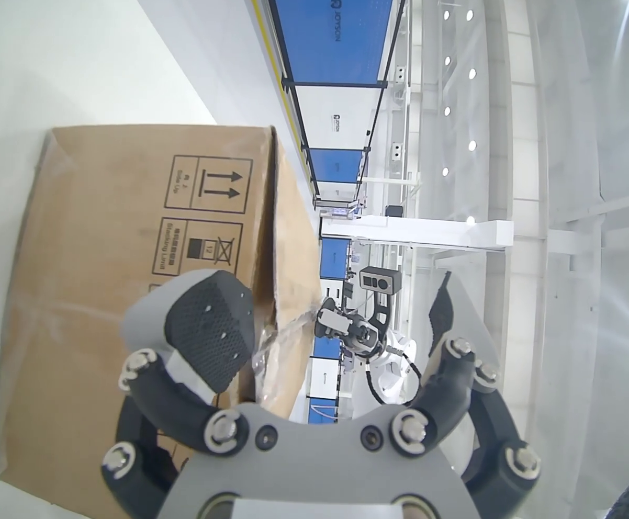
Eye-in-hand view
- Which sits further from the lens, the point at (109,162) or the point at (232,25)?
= point at (232,25)
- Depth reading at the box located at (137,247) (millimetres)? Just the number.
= 143
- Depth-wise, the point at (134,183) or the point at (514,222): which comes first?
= point at (134,183)
